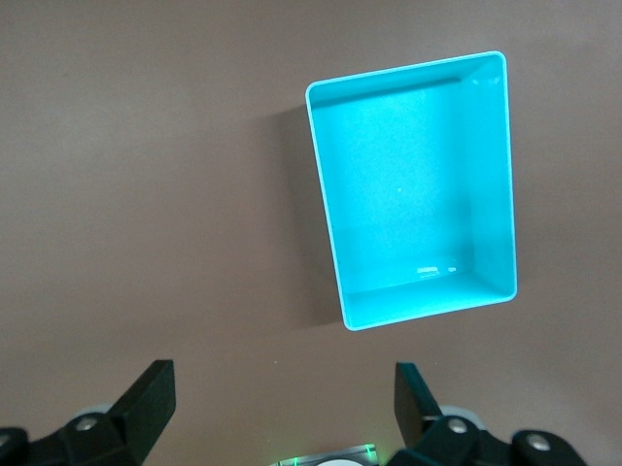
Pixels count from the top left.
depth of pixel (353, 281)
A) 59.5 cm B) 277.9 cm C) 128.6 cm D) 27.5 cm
A
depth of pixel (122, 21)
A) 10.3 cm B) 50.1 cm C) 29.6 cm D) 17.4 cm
B
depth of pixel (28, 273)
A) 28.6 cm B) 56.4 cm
B
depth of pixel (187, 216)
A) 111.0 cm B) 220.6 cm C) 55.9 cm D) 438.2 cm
C
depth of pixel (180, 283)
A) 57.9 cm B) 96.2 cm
A
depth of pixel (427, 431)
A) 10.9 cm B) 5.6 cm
A
